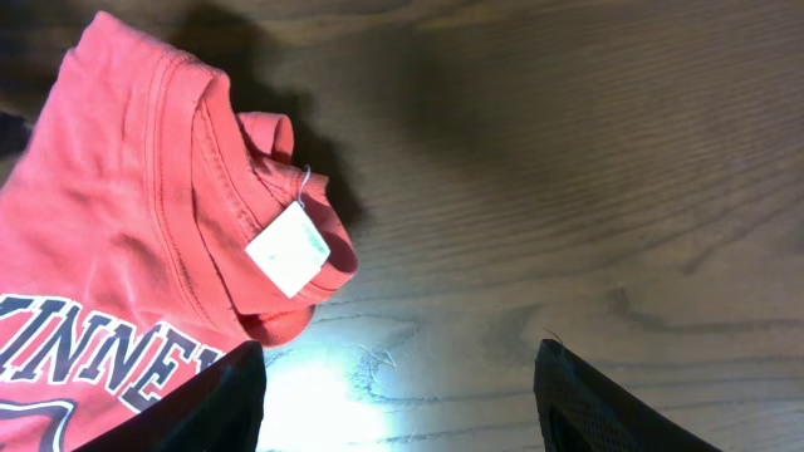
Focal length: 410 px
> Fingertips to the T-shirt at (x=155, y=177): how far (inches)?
around 6.1 inches
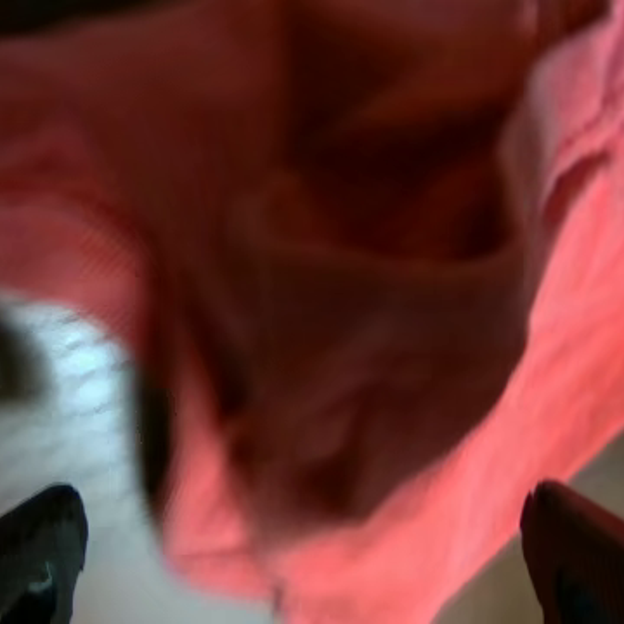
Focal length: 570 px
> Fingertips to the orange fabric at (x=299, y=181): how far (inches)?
around 2.3 inches
